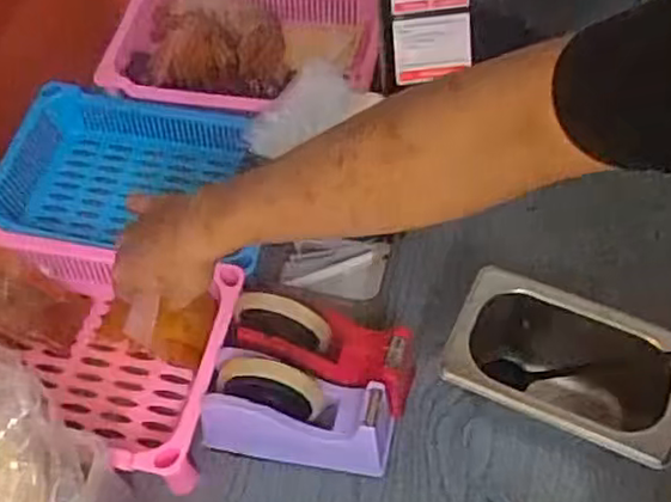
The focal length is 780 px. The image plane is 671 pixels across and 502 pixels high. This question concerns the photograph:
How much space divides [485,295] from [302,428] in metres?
0.185

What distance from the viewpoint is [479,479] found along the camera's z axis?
2.180 feet

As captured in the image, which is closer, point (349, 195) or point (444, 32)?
point (349, 195)

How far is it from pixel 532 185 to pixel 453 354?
178 mm

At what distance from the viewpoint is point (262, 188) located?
0.536 m

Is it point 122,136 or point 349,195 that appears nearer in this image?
point 349,195

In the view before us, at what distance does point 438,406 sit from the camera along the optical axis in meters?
0.698

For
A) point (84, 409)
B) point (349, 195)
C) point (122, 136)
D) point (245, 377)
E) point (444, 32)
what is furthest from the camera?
point (122, 136)

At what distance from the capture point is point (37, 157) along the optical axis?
2.745 feet

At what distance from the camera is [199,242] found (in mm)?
563

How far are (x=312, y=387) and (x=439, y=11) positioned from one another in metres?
0.394

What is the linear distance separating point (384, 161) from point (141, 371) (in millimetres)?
355

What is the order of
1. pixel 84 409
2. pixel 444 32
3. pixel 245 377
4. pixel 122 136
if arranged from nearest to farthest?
1. pixel 245 377
2. pixel 84 409
3. pixel 444 32
4. pixel 122 136

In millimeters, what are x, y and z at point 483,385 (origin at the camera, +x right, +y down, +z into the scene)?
(113, 103, 603)

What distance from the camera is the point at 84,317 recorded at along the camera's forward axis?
0.755 meters

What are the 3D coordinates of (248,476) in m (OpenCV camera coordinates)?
(-0.076, 0.196, 0.667)

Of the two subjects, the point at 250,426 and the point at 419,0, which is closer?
the point at 250,426

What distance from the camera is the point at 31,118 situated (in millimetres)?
836

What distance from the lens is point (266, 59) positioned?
0.872 m

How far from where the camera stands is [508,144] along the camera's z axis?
46.6cm

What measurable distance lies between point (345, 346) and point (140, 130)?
0.364 metres

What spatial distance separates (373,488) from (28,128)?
527 mm

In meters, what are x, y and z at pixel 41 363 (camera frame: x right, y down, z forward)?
(-0.279, 0.107, 0.719)
